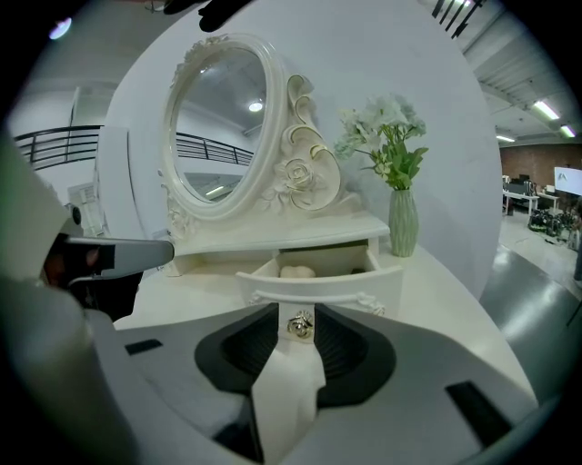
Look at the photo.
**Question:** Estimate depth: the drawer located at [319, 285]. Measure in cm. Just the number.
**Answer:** 10

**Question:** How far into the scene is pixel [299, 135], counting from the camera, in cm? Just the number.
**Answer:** 25

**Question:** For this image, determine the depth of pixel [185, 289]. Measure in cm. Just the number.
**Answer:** 29

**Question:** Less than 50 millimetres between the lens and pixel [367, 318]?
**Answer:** no

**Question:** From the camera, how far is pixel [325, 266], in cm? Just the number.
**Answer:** 20

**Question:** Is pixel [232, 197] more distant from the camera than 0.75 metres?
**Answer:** no

